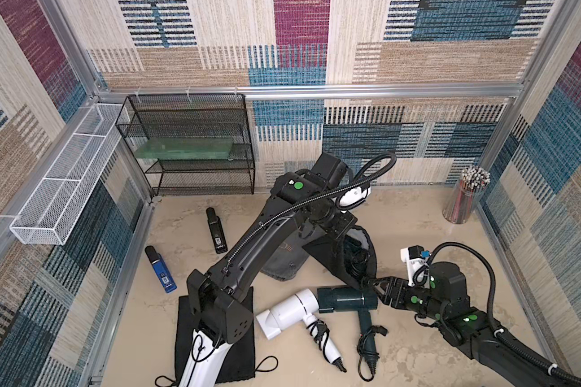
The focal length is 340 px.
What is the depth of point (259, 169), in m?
1.20
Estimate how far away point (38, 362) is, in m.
0.75
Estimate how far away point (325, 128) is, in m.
1.09
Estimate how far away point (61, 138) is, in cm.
81.3
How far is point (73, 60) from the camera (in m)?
0.86
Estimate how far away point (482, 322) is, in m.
0.62
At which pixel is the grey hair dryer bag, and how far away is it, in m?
(283, 263), 1.028 m
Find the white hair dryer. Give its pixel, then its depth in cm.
(287, 310), 88.9 cm
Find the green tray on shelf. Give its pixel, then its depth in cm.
(161, 149), 100.6 cm
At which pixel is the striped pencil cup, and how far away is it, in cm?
(459, 208), 108.0 cm
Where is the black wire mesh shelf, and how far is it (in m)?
(182, 144), 1.089 m
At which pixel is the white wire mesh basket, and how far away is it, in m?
(50, 212), 0.720 m
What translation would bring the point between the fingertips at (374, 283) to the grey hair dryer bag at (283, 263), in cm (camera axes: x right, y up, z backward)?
-23.3, 2.9, -18.4
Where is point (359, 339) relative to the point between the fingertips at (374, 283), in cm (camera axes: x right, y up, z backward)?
-3.5, -14.4, -1.9
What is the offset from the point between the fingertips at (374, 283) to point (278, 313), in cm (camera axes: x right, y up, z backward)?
-24.0, -8.3, -3.2
